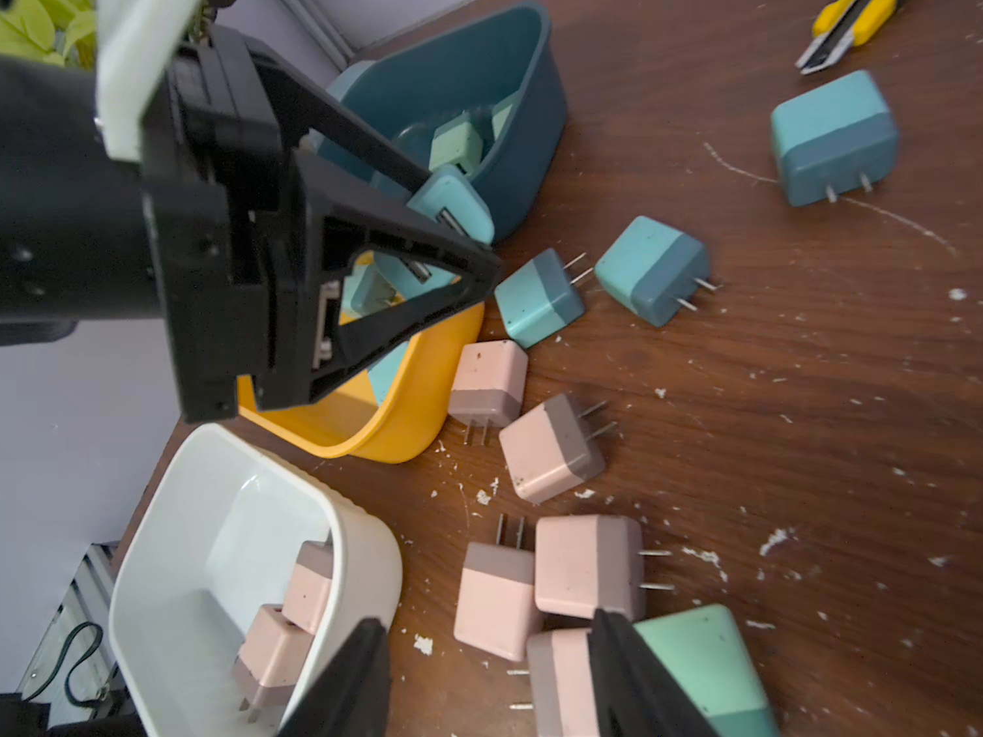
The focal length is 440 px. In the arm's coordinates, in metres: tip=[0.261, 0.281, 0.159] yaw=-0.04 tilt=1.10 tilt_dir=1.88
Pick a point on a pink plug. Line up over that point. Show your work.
Pink plug: pixel (564, 691)
Going straight down, the gripper lands at: (648, 658)
Error right in the image ≈ -0.031 m
Error up in the image ≈ -0.011 m
Image right, in the arm's axes = (cos(yaw), sin(yaw)) = (cos(-0.04), sin(-0.04)) = (0.999, -0.040)
Image up, in the arm's axes = (-sin(yaw), cos(yaw)) = (0.040, 0.999)
Move = error right × image right + error up × image up = -0.031 × (0.999, -0.040) + (-0.011) × (0.040, 0.999) = (-0.031, -0.010) m
Target = tip + move = (0.261, 0.281) + (-0.031, -0.010) = (0.230, 0.271) m
Length of the move = √((-0.031)² + (-0.010)²) = 0.033 m
Lined up to begin with (within 0.02 m)? 0.033 ≥ 0.02, so no
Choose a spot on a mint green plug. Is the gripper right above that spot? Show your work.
Mint green plug: pixel (709, 656)
Going straight down, the gripper lands at: (648, 658)
Error right in the image ≈ 0.029 m
Error up in the image ≈ 0.000 m
Image right, in the arm's axes = (cos(yaw), sin(yaw)) = (cos(-0.04), sin(-0.04)) = (0.999, -0.040)
Image up, in the arm's axes = (-sin(yaw), cos(yaw)) = (0.040, 0.999)
Move = error right × image right + error up × image up = 0.029 × (0.999, -0.040) + 0.000 × (0.040, 0.999) = (0.029, -0.001) m
Target = tip + move = (0.261, 0.281) + (0.029, -0.001) = (0.290, 0.280) m
Length of the move = √(0.029² + (-0.001)²) = 0.029 m
Lined up (within 0.02 m)? 0.029 ≥ 0.02, so no
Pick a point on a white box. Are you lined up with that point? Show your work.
White box: pixel (370, 562)
Going straight down, the gripper lands at: (648, 658)
Error right in the image ≈ -0.136 m
Error up in the image ≈ 0.045 m
Image right, in the arm's axes = (cos(yaw), sin(yaw)) = (cos(-0.04), sin(-0.04)) = (0.999, -0.040)
Image up, in the arm's axes = (-sin(yaw), cos(yaw)) = (0.040, 0.999)
Move = error right × image right + error up × image up = -0.136 × (0.999, -0.040) + 0.045 × (0.040, 0.999) = (-0.134, 0.050) m
Target = tip + move = (0.261, 0.281) + (-0.134, 0.050) = (0.127, 0.331) m
Length of the move = √((-0.134)² + 0.050²) = 0.143 m
Lined up (within 0.02 m)? 0.143 ≥ 0.02, so no
